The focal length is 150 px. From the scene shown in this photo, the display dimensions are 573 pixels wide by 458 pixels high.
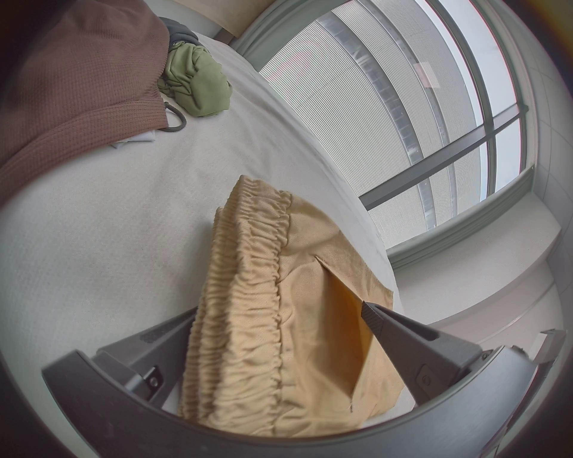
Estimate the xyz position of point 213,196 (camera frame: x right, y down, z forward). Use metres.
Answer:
(-0.057, -0.026, 0.114)

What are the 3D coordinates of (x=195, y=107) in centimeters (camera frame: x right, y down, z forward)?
(-9.7, -13.1, 12.3)

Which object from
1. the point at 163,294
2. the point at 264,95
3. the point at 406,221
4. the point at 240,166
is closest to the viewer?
the point at 163,294

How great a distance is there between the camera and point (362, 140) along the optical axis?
1.02 metres

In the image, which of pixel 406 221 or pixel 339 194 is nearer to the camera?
pixel 339 194

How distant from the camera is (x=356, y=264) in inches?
8.26

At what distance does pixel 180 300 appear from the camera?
6.6cm

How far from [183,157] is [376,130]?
1.34m

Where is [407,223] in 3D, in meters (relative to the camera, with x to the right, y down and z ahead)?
(1.253, -0.063, 1.359)

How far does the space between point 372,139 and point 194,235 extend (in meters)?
1.36

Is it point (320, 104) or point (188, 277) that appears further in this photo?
point (320, 104)

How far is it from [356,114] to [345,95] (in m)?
0.16

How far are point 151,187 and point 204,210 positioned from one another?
0.04 m

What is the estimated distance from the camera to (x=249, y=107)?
0.25 meters

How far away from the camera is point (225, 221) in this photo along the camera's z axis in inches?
2.76

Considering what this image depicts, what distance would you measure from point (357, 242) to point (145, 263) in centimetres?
42.8

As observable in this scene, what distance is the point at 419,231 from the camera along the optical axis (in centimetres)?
138.8

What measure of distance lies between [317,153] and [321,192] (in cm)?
32.2

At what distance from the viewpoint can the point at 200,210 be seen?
0.327 feet

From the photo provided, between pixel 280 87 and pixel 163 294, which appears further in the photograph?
pixel 280 87

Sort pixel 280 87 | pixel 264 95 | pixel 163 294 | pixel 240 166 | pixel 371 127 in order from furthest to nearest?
1. pixel 371 127
2. pixel 280 87
3. pixel 264 95
4. pixel 240 166
5. pixel 163 294

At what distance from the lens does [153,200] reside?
7.5 centimetres

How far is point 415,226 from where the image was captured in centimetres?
135.3
